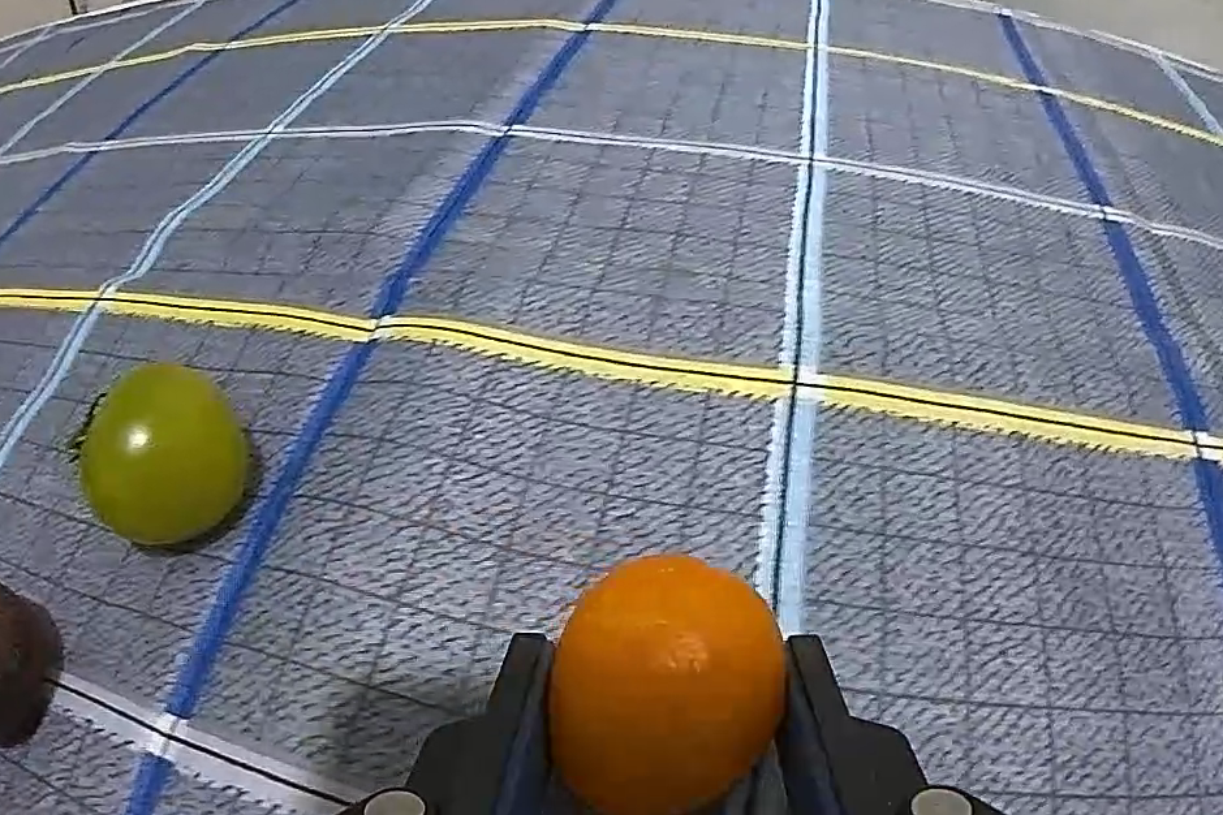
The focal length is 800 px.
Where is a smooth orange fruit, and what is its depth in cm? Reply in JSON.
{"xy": [664, 698], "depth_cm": 9.8}
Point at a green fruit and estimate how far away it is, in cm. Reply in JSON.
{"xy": [164, 457], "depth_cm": 13.2}
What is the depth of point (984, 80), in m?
0.306
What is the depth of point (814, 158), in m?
0.247
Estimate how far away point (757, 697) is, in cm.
10.2
